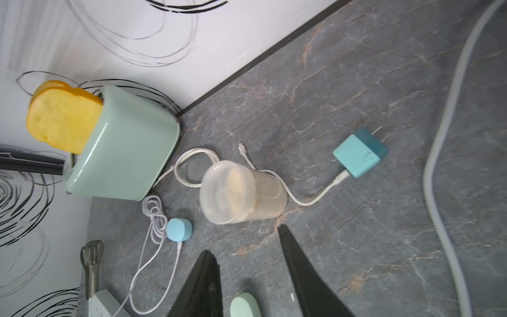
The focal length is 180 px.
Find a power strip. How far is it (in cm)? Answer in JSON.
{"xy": [103, 304], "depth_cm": 36.1}
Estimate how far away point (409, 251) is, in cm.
20.9
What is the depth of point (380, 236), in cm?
22.6
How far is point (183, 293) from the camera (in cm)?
6.5
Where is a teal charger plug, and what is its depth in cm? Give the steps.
Location: (361, 151)
Edge pixels: (345, 167), (375, 138)
Apparent span = √((375 - 345)² + (167 - 138)²) = 42 px
Physical span ≈ 5.6 cm
Depth = focal length × physical span / apparent span = 180 × 5.6 / 42 = 24.0 cm
